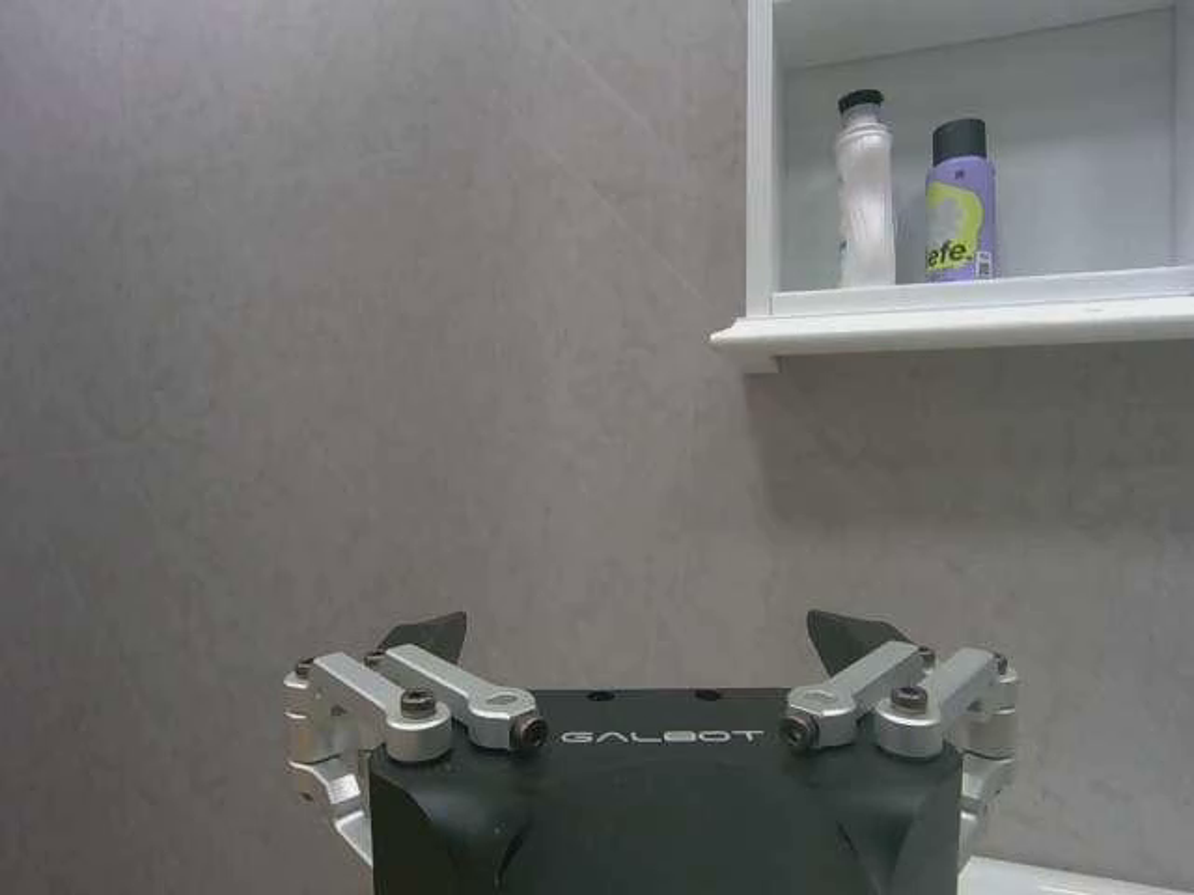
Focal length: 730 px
* **the white bottle @ (862, 192) width (real):** 3.6 centimeters
* **depth at the purple bottle @ (959, 200):** 49.2 centimeters
* **the white bottle @ (862, 192) measured length:** 14.0 centimeters
* **measured distance the white bottle @ (862, 192) to the purple bottle @ (959, 200):** 6.3 centimeters
